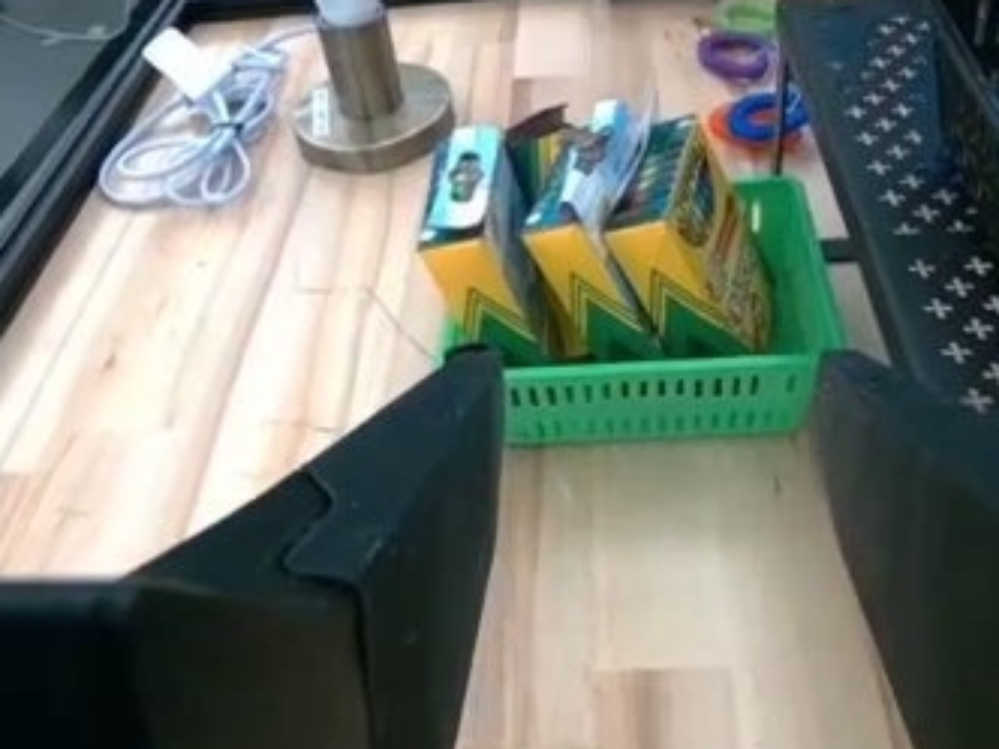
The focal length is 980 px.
forward gap from the jaw tips along the gripper's axis to the green bin at (645, 389) ... 24 cm
